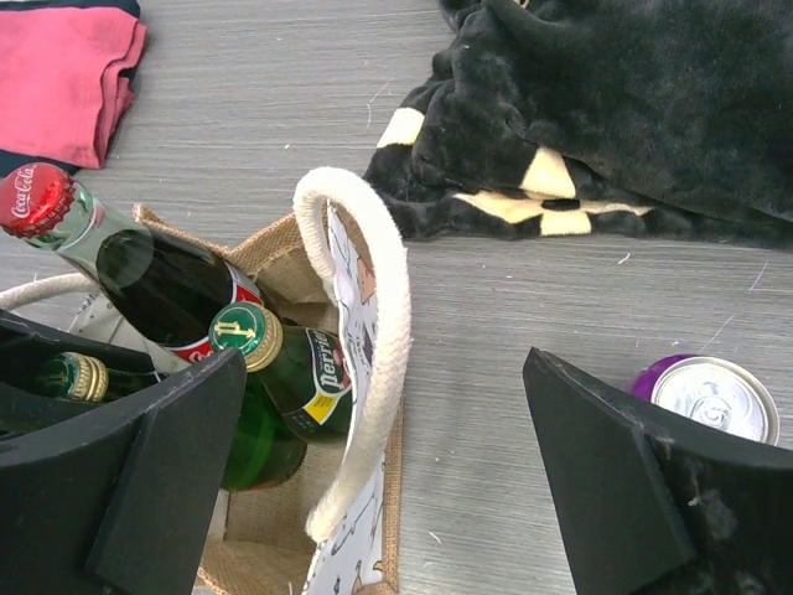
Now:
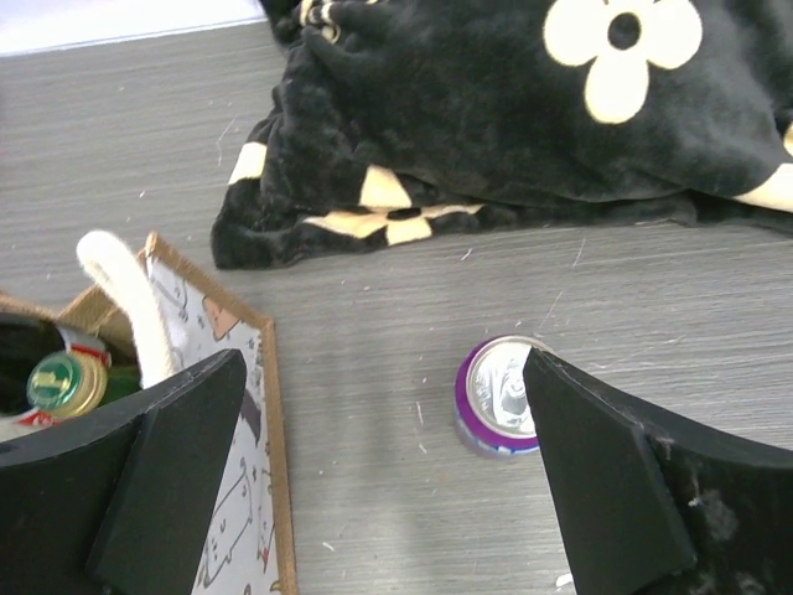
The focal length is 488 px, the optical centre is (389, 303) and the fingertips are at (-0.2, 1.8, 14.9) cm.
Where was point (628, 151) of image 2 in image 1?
out of view
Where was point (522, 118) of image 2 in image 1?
[742, 114]
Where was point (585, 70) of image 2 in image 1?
out of view
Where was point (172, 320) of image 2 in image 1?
[343, 275]
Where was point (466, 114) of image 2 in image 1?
[675, 102]
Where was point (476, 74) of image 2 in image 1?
[701, 57]
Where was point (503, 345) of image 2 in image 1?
[696, 365]
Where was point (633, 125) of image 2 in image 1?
out of view
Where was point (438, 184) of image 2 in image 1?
[612, 177]
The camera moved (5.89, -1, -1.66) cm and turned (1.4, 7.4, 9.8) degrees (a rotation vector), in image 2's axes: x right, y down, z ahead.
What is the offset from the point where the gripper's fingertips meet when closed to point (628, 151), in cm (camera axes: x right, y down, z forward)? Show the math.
Same point in image 1: out of view, so can't triangulate
Depth ≈ 32.3 cm
Right of the camera ≈ 16.0 cm
Down from the camera ≈ -10.1 cm
From the fingertips = (right, down, depth) - fingertips = (16.0, -10.1, 32.3) - (-0.2, 1.8, 14.9) = (16.2, -11.9, 17.4) cm
Between the fingers? no
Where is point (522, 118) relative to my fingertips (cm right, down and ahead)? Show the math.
Same point in image 1: (742, 114)
Lens distortion: small
With the camera's turn undone = (742, 114) rotated by (-1.4, -7.4, -9.8) degrees = (619, 94)
Disparity in x = 619 - 522 = 97 px
Pixels from centre = 619 - 389 = 230 px
Depth = (focal length · move right - pixels from centre · move ahead) / disparity = (488 · 5.89 - 230 · (-1.66)) / 97 = (2874.32 - (-381.8)) / 97 = 3256.12 / 97 = 33.6 cm
Right of the camera = (x - centre x) · depth / focal length = (522 - 389) · 33.6 / 488 = 9.2 cm
Down from the camera = (y - centre y) · depth / focal length = (118 - 303) · 33.6 / 488 = -12.7 cm
From the fingertips = (right, down, depth) - fingertips = (9.2, -12.7, 33.6) - (-0.2, 1.8, 14.9) = (9.4, -14.5, 18.7) cm
Between the fingers? no
